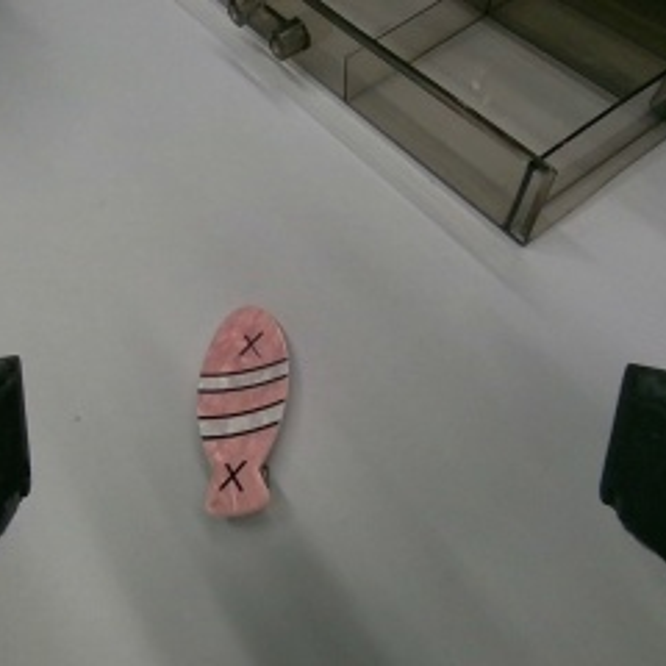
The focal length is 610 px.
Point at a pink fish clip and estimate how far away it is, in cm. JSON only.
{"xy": [245, 362], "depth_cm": 15.7}
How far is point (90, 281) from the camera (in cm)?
18.0
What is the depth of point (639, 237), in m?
0.17
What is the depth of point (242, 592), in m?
0.13
